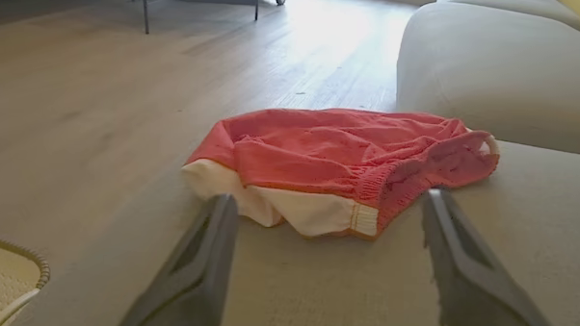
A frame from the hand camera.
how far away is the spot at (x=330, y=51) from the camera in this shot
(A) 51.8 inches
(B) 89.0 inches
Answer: B
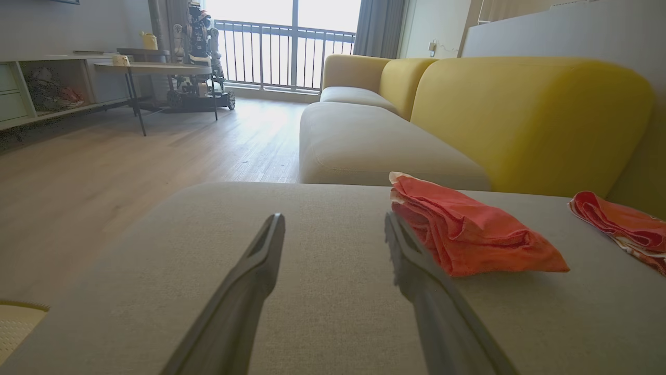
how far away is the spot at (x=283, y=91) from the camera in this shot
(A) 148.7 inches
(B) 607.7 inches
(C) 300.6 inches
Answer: A
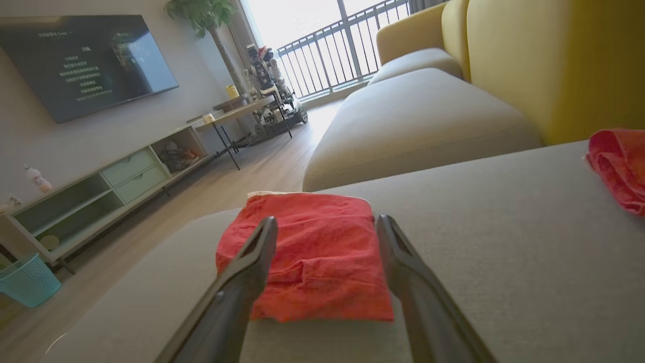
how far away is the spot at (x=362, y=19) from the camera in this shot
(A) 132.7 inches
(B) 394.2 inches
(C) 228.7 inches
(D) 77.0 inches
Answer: A
